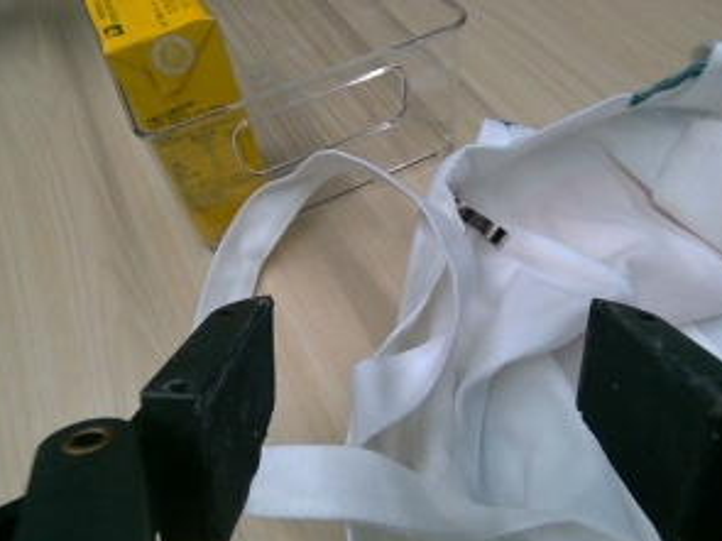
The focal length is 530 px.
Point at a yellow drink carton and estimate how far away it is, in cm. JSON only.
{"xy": [162, 42], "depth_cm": 18.7}
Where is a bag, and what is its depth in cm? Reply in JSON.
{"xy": [696, 204], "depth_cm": 23.5}
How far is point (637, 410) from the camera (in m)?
0.082
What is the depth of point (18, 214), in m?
0.300
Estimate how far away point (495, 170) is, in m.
0.233
